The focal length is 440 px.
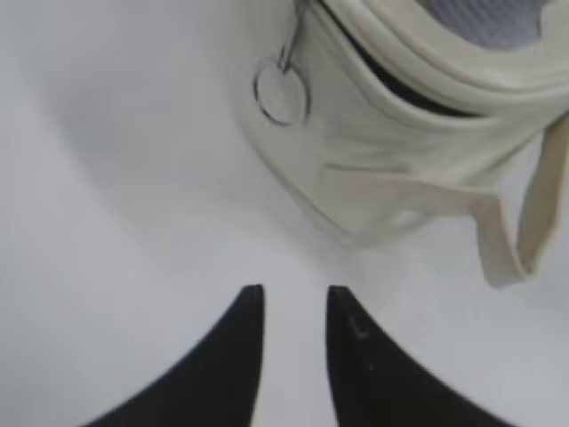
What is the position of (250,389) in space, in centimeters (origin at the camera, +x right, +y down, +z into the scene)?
(-0.7, 4.1, 9.6)

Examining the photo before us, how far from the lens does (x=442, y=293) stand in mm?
271

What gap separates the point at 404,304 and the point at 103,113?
9.02 inches

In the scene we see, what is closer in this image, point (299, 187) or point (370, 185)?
point (370, 185)

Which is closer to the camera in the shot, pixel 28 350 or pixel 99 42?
pixel 28 350

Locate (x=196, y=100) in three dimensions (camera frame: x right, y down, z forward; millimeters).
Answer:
(-62, -69, 307)

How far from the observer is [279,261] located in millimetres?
267

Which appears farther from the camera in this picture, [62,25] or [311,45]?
[62,25]

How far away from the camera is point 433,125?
15.8cm

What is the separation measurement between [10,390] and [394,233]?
8.92 inches

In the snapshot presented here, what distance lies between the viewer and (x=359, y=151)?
0.192 m

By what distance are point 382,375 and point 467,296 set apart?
22.1cm

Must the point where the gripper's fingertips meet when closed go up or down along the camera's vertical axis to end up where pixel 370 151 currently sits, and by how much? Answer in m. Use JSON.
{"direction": "up", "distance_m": 0.056}

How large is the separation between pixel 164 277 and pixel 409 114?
168 millimetres

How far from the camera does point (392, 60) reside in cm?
15.0

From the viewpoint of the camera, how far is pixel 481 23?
157 millimetres

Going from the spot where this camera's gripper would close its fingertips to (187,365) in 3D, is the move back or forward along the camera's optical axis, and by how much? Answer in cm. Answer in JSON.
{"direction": "back", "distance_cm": 4.1}

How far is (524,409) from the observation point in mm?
248

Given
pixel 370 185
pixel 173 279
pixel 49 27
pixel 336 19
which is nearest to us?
pixel 336 19

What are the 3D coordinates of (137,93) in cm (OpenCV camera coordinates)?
(-10.1, -7.2, 30.2)

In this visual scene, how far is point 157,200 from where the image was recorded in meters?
0.272

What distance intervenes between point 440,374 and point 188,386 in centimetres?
21.8

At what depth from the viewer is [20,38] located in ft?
1.009

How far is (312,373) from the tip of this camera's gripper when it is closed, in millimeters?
137

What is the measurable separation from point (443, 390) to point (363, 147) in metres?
0.129

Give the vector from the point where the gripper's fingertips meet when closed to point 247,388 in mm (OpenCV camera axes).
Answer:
(-10, 4, -29)

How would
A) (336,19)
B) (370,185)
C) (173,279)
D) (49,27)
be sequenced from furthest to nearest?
1. (49,27)
2. (173,279)
3. (370,185)
4. (336,19)
